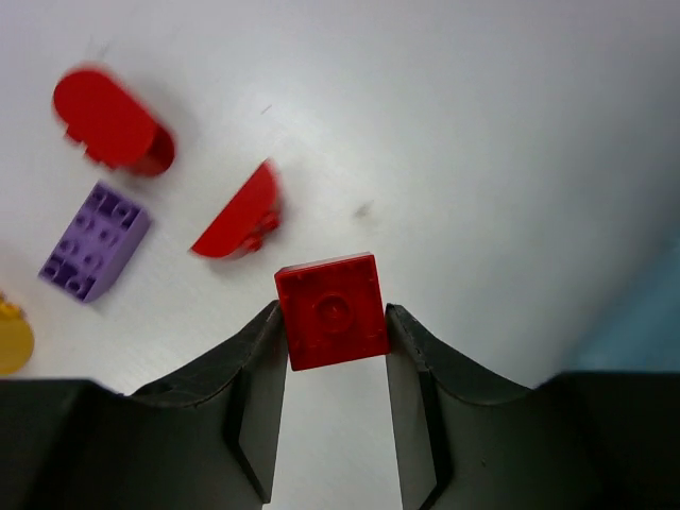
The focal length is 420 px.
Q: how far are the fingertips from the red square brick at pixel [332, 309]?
About 0.5 cm.
